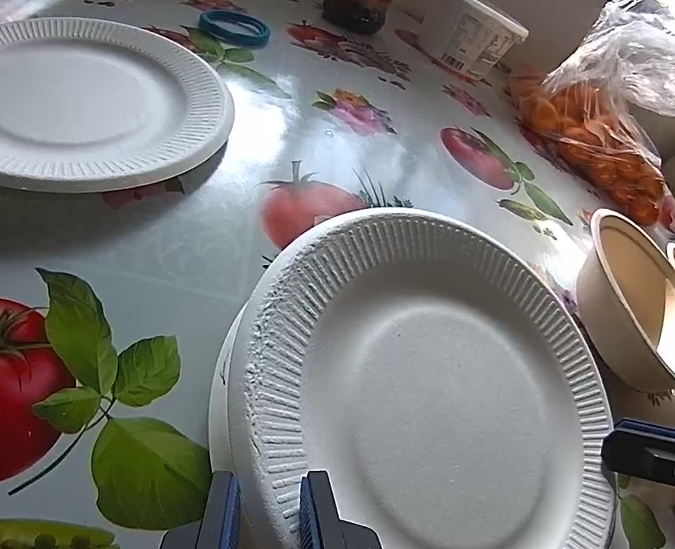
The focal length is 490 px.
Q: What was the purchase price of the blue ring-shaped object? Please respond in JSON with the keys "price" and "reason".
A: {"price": null, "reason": "The purchase price cannot be determined from the photo."}
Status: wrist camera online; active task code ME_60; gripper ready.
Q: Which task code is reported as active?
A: The active task code is ME_60.
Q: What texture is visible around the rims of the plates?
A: Fine radial ridges.
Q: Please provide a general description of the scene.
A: A table with a colourful printed covering holds white plates, beige bowls and a blue ring-shaped object. A white container, a dark jar-like object and a clear plastic bag of orange items are towards the back and right. Dark gripper fingers are visible at the lower edge of the view.
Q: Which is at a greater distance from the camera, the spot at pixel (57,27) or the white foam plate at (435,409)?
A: The spot at pixel (57,27)
